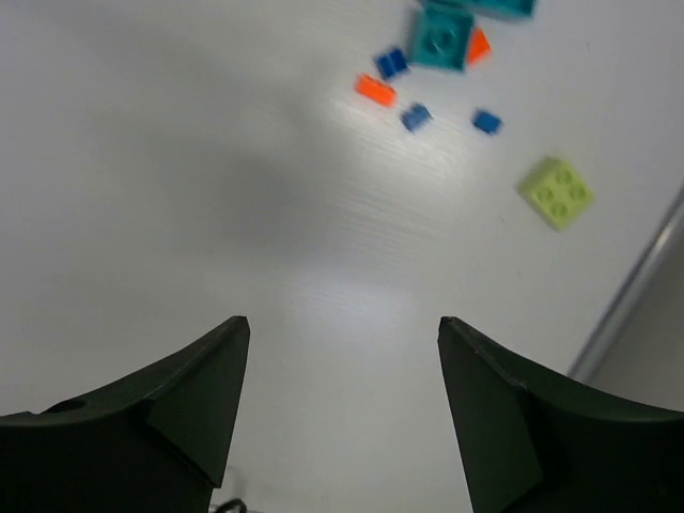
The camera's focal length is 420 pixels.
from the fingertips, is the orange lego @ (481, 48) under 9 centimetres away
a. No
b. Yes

a

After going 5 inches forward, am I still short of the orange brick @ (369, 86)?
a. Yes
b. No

a

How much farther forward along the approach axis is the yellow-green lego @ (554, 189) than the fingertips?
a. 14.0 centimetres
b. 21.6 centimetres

a

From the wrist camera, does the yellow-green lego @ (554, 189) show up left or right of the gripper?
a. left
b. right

b

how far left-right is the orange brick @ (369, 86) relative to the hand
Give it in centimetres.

1.7 centimetres right

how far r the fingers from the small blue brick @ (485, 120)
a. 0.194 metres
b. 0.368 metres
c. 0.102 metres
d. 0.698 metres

a

